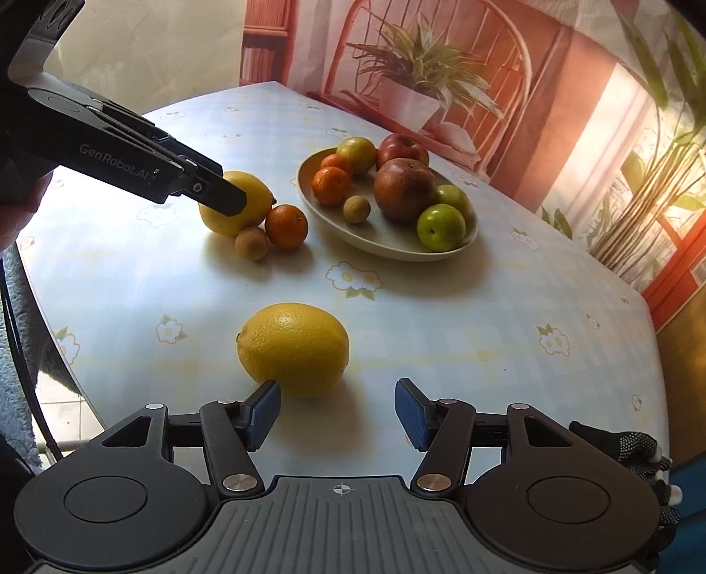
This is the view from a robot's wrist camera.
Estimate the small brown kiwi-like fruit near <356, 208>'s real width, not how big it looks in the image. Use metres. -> It's about 0.025 m across.
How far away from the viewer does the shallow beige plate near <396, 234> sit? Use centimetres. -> I'd estimate 31.0 cm.
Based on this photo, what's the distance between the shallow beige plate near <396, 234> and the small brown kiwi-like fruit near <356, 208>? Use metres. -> Looks like 0.049 m.
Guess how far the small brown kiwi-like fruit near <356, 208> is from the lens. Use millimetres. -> Somewhere near 289 mm.
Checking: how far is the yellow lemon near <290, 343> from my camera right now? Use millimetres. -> Approximately 165 mm.
